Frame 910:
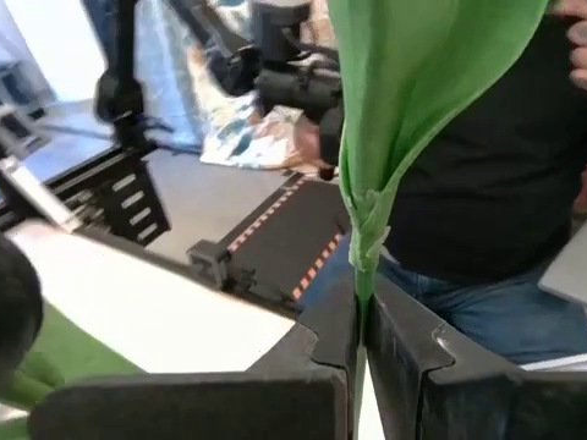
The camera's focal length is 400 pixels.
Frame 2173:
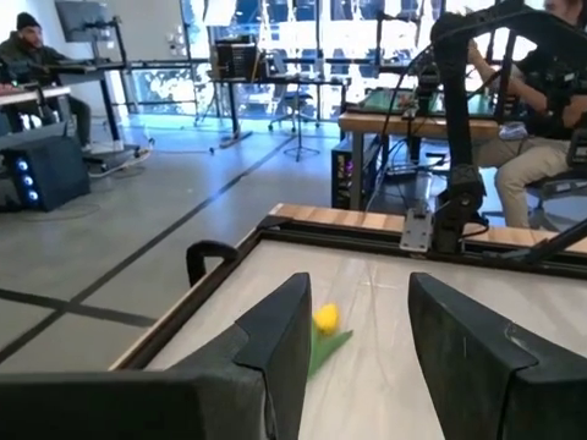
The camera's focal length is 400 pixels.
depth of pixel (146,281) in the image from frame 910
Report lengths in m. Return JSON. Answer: {"answer_m": 0.53}
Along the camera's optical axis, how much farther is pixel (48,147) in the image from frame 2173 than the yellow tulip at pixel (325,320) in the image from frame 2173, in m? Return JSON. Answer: {"answer_m": 2.53}
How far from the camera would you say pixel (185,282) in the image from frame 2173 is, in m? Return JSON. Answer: {"answer_m": 2.18}
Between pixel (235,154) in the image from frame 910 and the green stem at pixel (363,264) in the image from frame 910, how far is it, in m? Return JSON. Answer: {"answer_m": 2.75}
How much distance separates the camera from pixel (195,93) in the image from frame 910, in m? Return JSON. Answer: {"answer_m": 2.78}
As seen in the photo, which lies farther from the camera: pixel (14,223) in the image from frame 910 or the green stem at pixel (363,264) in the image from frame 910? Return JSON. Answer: {"answer": "pixel (14,223) in the image from frame 910"}
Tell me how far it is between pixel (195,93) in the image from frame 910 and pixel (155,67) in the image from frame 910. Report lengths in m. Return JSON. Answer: {"answer_m": 0.31}
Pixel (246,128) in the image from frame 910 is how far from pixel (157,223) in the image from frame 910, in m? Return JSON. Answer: {"answer_m": 1.87}
